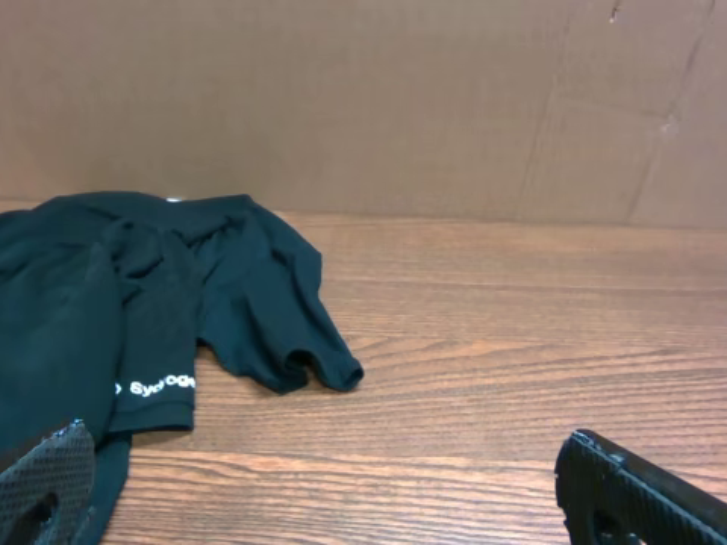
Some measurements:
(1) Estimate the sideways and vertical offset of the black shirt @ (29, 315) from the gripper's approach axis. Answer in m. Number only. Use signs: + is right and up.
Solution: -0.227, -0.119
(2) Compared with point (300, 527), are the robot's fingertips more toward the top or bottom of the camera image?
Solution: top
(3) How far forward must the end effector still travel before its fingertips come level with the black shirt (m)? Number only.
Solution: 0.248
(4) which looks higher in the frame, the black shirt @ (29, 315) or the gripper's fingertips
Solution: the black shirt @ (29, 315)
